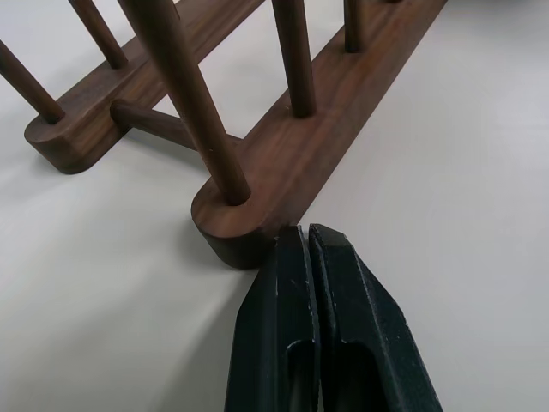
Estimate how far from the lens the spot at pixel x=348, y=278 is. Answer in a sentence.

It's about 7.0 cm away.

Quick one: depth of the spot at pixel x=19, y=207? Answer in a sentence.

The depth is 14.0 cm.

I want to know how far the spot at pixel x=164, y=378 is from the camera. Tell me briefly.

9.0 cm or so.

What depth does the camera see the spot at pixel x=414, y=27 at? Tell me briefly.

14.3 cm or so.

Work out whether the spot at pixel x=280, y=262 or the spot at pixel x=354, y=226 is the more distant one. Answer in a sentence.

It would be the spot at pixel x=354, y=226.

